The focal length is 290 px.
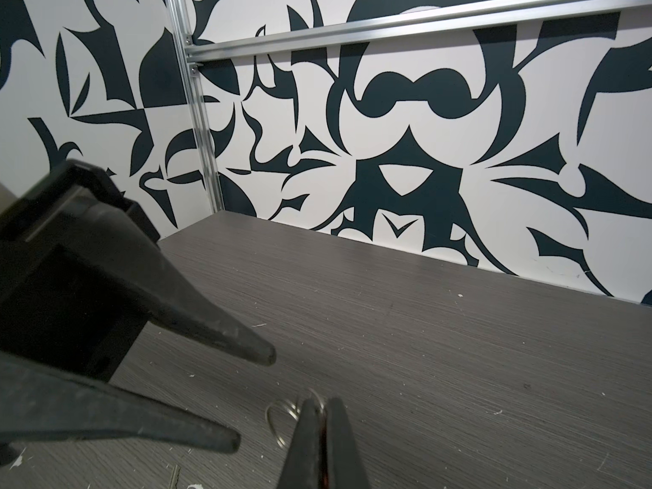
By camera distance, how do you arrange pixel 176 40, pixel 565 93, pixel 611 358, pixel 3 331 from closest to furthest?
pixel 3 331 → pixel 611 358 → pixel 565 93 → pixel 176 40

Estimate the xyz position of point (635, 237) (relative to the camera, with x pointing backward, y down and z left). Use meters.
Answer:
(-0.474, -0.011, -0.516)

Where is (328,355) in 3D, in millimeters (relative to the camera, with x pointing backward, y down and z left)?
(-404, 148, -3)

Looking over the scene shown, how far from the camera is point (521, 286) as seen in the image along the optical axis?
53.1cm

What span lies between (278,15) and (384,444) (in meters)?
0.736

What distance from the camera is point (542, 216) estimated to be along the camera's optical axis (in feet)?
1.722

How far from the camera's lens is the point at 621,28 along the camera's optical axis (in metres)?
0.397

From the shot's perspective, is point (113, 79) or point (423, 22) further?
point (113, 79)

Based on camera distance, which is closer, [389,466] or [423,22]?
[389,466]

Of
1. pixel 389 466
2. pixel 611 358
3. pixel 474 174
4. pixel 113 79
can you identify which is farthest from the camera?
pixel 113 79

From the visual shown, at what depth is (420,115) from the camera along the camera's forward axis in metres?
0.550

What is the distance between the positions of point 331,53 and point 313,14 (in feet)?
0.243

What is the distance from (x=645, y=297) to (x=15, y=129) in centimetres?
116.0

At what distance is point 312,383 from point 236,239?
47.0cm

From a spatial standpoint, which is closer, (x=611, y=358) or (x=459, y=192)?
(x=611, y=358)

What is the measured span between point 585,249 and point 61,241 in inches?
27.34

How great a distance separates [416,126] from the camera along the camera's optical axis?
0.560m

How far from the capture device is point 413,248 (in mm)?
660

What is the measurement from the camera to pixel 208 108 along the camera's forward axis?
0.790 metres

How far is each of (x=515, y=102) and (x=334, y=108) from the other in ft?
1.103

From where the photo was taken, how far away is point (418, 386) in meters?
0.359

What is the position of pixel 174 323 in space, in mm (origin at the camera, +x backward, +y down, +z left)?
(-96, 25, 51)

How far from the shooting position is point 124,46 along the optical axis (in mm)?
643
